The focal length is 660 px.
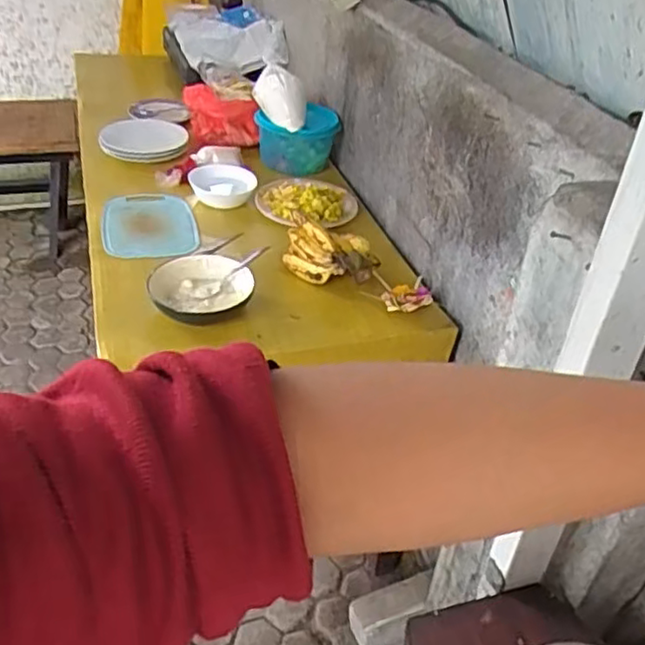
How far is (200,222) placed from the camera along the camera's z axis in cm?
142.1

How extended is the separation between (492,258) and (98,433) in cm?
89.3

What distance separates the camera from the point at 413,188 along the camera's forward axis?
1.295 metres

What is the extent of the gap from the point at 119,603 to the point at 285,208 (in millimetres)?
1191

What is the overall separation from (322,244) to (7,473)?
1007 millimetres

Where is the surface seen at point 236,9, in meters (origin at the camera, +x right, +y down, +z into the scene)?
(-0.255, -0.930, 1.939)

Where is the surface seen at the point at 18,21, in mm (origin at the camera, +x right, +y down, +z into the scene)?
(-1038, -1030, 2215)

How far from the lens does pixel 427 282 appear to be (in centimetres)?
124.0

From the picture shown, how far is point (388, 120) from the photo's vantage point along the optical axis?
4.474 feet

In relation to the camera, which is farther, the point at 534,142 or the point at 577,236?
the point at 534,142

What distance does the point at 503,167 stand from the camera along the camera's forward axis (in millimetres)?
995

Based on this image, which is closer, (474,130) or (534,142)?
(534,142)

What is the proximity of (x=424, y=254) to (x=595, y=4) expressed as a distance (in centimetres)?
51.4

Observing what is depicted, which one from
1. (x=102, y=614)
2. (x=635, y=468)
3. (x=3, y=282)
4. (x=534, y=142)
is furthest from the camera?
(x=3, y=282)

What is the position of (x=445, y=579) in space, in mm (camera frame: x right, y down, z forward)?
(208, 434, 1136)

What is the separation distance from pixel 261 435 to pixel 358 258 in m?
0.908

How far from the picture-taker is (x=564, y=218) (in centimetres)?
70.8

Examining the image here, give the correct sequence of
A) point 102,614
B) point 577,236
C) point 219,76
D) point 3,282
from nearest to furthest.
point 102,614, point 577,236, point 219,76, point 3,282

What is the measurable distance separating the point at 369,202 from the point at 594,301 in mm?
936

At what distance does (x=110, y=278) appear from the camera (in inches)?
47.47

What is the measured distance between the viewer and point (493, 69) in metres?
1.039

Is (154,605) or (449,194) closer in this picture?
(154,605)

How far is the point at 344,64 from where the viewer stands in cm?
154.3
